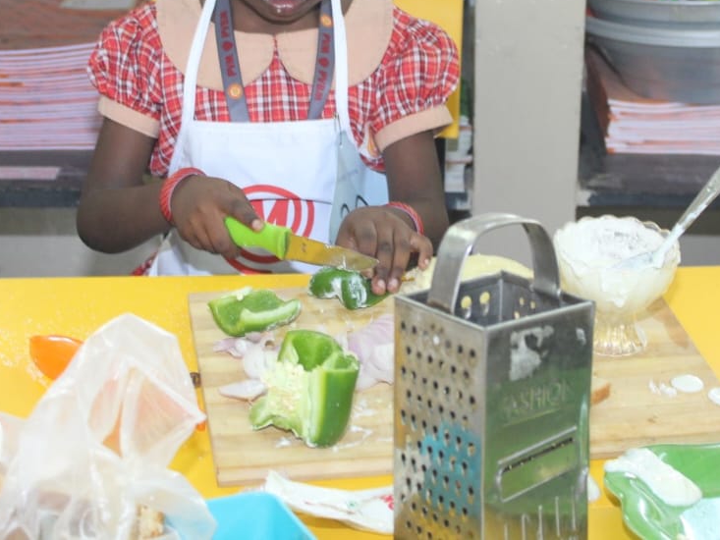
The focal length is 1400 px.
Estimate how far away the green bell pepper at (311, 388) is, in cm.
117.0
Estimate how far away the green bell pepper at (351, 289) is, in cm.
140.9
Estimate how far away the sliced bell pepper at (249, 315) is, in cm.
136.8
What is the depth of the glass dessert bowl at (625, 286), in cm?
132.8
